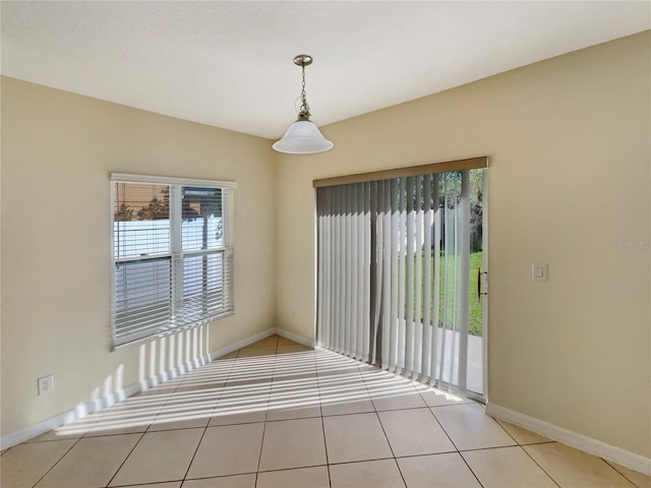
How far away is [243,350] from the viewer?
12.3 feet

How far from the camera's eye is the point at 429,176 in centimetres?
272

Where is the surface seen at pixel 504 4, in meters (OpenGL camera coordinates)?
(0.84, 1.13, -1.54)

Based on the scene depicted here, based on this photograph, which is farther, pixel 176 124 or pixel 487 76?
pixel 176 124

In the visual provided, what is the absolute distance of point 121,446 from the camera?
7.09ft

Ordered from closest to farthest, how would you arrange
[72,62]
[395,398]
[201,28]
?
[201,28]
[72,62]
[395,398]

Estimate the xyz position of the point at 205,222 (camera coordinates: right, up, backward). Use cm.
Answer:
(-124, 23, -339)

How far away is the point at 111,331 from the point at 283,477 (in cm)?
182

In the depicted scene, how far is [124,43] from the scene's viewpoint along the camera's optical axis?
1.82m

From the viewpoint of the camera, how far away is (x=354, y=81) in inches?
92.7

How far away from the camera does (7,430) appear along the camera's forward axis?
2158 millimetres

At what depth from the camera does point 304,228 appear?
3.77 metres

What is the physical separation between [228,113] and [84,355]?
2.33 metres

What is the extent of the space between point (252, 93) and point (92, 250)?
1754mm

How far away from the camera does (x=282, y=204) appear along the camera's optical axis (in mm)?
3998

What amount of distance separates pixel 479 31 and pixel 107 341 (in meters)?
3.37

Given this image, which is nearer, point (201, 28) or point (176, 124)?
point (201, 28)

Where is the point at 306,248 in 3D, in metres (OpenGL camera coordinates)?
(-0.22, -0.05, -3.77)

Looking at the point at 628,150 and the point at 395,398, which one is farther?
the point at 395,398

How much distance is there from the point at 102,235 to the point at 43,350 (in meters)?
0.90

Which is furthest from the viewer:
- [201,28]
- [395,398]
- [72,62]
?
[395,398]

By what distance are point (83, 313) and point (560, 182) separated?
3522 millimetres

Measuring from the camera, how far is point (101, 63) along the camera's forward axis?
204cm
